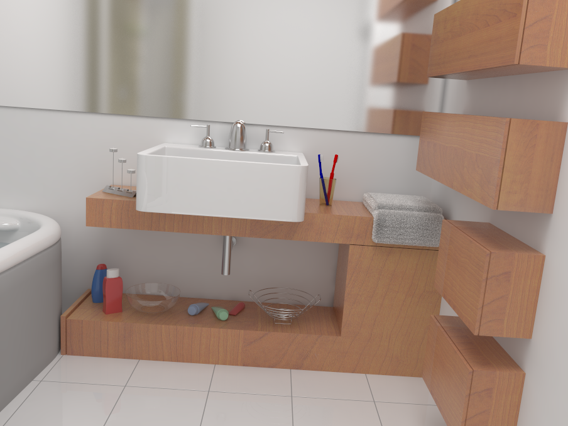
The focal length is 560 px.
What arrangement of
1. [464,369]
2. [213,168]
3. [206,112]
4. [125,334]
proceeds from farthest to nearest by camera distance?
[206,112] → [125,334] → [213,168] → [464,369]

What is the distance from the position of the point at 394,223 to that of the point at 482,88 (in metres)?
0.62

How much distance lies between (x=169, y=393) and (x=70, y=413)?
37 centimetres

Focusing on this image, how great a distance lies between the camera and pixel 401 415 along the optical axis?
216cm

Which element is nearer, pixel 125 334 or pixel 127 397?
pixel 127 397

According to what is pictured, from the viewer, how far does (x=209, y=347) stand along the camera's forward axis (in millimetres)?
2440

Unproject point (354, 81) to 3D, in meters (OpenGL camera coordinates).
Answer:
(0.32, 0.60, -2.56)

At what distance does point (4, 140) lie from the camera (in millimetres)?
2608

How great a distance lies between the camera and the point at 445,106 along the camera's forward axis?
253 centimetres

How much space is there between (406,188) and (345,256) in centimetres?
50

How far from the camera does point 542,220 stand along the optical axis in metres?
1.56

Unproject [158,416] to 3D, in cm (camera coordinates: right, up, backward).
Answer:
(-46, -74, -203)

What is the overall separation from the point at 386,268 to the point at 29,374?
1.50 metres

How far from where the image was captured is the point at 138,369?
237cm

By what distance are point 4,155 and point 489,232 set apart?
217 cm

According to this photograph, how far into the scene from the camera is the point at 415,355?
8.06 feet

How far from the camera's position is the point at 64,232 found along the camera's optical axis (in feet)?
8.85

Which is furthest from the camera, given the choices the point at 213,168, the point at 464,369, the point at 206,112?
the point at 206,112

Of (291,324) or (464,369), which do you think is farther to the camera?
(291,324)

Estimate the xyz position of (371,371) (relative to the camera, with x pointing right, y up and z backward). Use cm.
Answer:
(39, -70, -247)

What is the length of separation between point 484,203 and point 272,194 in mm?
820

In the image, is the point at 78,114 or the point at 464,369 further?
the point at 78,114

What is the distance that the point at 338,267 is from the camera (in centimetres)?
268
